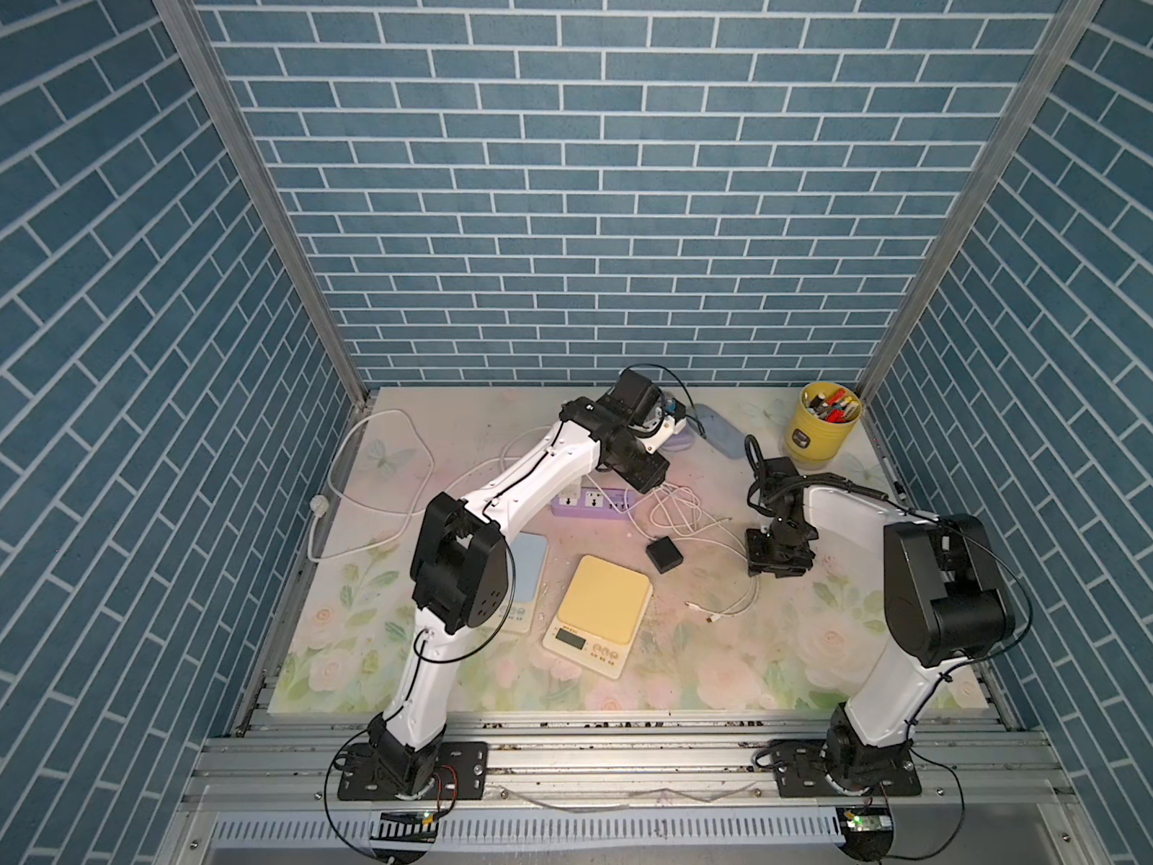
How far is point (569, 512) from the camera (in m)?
1.018
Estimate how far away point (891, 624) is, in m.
0.542
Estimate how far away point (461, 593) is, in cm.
54.8
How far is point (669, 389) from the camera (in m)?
1.243
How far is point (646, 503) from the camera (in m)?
1.033
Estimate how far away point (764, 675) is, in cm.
84.2
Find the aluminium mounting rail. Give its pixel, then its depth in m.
(620, 753), 0.780 m
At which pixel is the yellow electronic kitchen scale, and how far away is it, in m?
(594, 627), 0.862 m
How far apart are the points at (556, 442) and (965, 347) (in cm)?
78.9
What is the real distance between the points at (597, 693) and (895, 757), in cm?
40.4
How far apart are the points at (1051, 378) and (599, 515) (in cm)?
73.5
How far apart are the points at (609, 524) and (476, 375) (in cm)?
50.2
